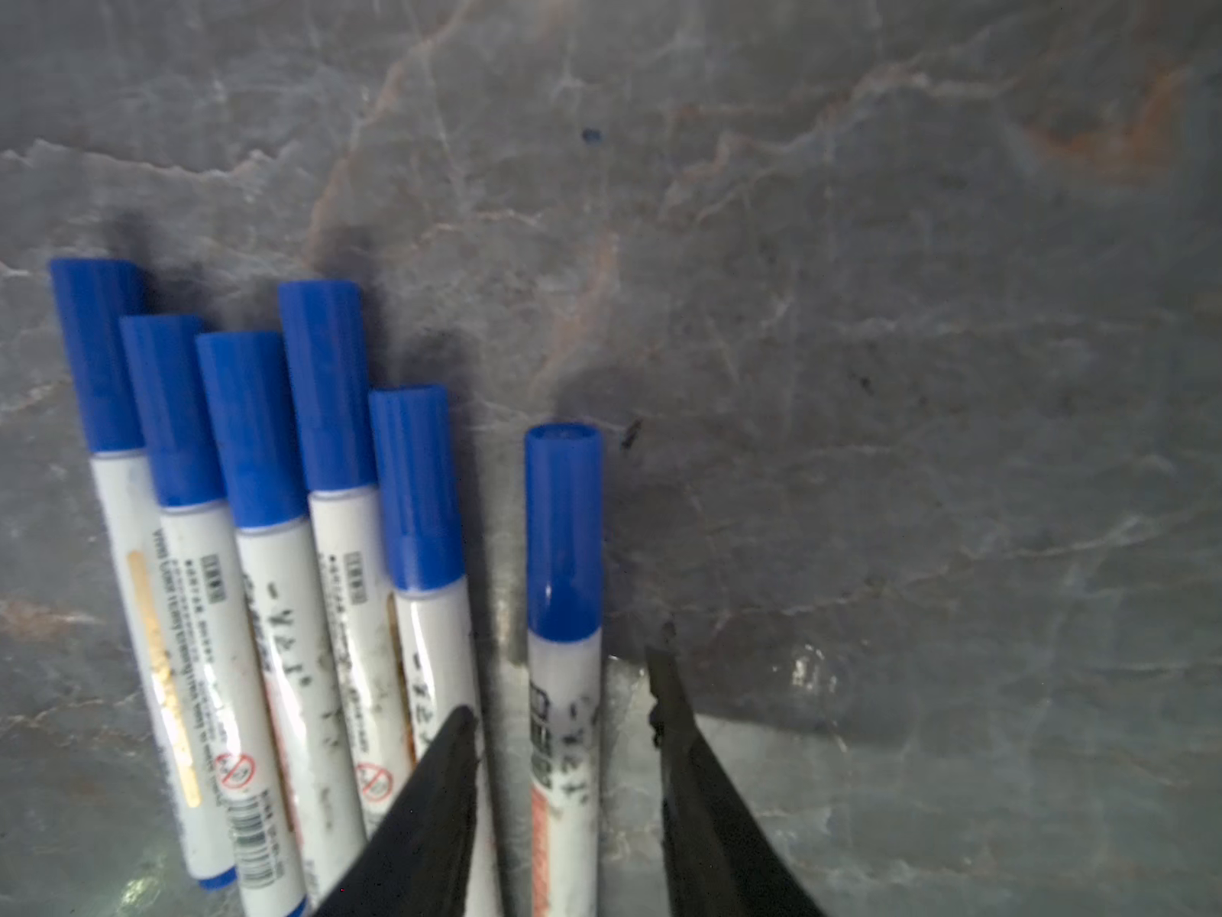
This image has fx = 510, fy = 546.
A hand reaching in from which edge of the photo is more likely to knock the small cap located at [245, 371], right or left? left
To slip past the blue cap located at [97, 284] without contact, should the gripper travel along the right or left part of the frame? right
